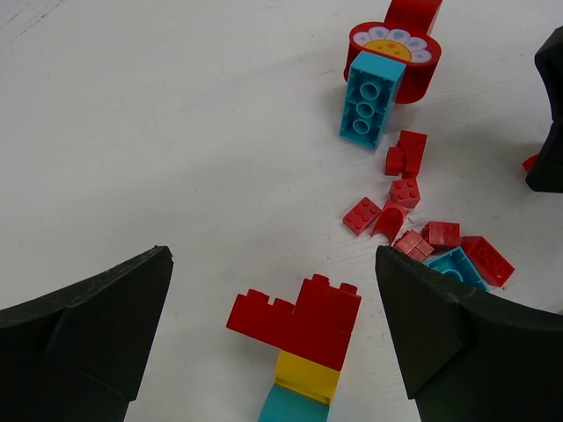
Please report the distance between the lens and the teal block at pixel x=376, y=75. A rough figure will do. Reply in plain English. From the viewpoint of this photo, the teal block at pixel x=376, y=75 is 21 cm away.
length the teal block at pixel x=376, y=75 please
A rough figure will do. Reply in plain English. The maximum extent of the teal block at pixel x=376, y=75 is roughly 7 cm.
i wonder if the teal block at pixel x=376, y=75 is wider than 2 cm yes
